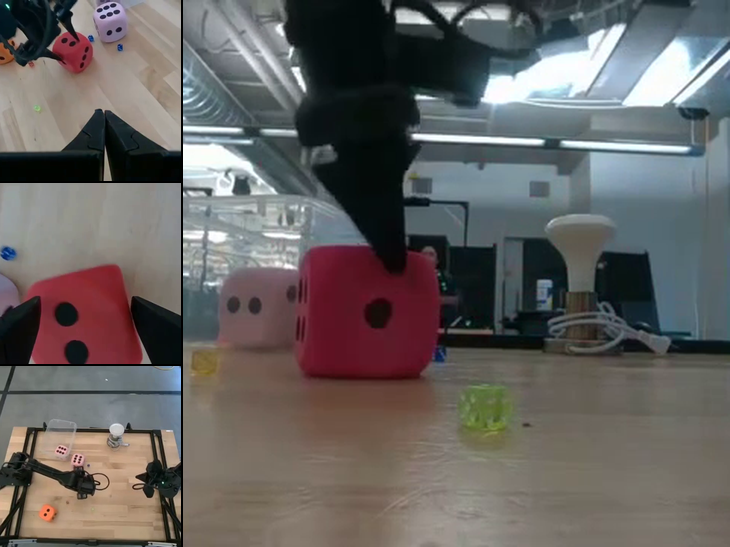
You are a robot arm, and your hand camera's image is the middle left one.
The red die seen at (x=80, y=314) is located 0.9 cm from the end effector's fingertips.
